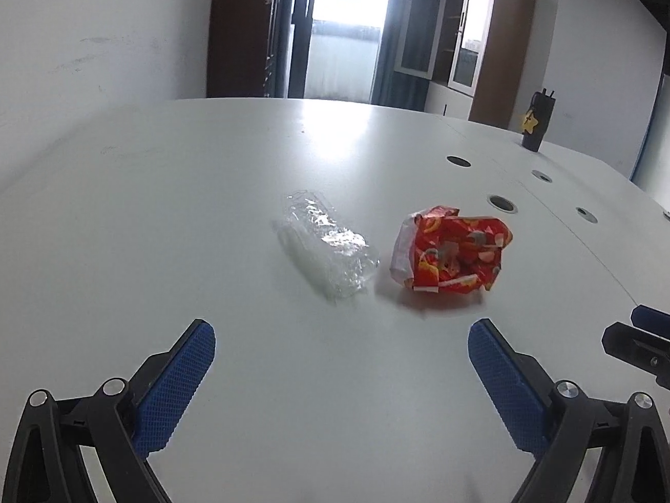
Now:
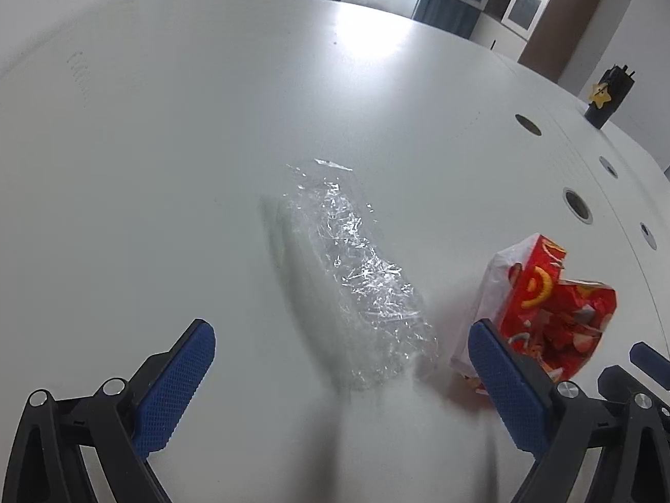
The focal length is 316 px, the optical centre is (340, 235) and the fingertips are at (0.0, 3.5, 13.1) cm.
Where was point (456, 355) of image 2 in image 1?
[394, 267]
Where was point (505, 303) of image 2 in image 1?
[414, 233]
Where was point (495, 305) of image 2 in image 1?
[409, 238]
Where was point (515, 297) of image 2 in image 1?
[419, 230]
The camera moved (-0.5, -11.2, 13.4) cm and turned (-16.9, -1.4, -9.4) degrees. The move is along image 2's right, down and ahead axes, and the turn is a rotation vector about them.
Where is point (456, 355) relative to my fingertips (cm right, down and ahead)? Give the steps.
Match in image 1: (394, 267)
Lens distortion: large, but it has little effect on this depth
Without the rotation = (394, 267) rotated by (16.9, 1.4, 9.4) degrees = (404, 183)
Parallax in y = 183 - 355 = -172 px
Pixels from centre = 183 - 235 = -52 px
Depth = (focal length · move down - pixels from centre · move ahead) / parallax = (316 · (-11.2) - (-52) · 13.4) / (-172) = (-3539.2 - (-696.8)) / (-172) = -2842.4 / (-172) = 16.5 cm
Right of the camera ≈ 6.8 cm
Down from the camera ≈ 6.9 cm
Offset = (right, down, depth) - fingertips = (6.8, 6.9, 16.5) - (0.0, 3.5, 13.1) = (6.8, 3.4, 3.4) cm
Between the fingers? no
